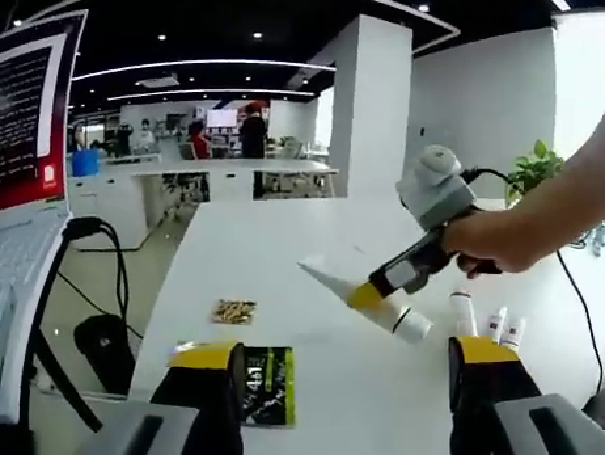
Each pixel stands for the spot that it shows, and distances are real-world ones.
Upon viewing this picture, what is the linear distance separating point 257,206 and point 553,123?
2688 mm

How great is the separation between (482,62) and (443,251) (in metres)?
3.42

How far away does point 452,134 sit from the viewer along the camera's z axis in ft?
9.62

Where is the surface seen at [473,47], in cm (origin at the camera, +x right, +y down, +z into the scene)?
(199.6, -219.6, 235.5)

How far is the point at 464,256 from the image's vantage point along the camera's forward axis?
0.26 meters

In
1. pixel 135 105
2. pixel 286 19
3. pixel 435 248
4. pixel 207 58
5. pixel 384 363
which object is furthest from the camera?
pixel 135 105

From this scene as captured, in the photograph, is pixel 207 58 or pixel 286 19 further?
pixel 207 58

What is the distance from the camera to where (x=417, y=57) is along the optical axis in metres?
3.33

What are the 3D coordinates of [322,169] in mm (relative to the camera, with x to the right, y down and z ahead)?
(191, -555, 2632)

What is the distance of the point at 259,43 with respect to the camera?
12.510 ft

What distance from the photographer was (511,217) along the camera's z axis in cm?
20.6

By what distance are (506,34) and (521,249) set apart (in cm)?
337.5

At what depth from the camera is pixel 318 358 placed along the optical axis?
321 mm

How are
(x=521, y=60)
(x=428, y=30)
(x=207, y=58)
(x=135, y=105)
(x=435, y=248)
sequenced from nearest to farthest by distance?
(x=435, y=248)
(x=521, y=60)
(x=428, y=30)
(x=207, y=58)
(x=135, y=105)

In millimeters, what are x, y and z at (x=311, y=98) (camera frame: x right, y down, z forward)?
(117, -2661, 5337)

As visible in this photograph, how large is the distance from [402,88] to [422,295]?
293.9 centimetres

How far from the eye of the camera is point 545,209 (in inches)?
7.22

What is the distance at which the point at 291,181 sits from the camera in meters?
4.42

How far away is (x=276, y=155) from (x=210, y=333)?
4347mm

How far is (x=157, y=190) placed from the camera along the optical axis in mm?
3037

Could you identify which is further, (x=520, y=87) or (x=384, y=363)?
(x=520, y=87)

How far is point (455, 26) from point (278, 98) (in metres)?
3.89

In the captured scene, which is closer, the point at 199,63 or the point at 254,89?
the point at 199,63
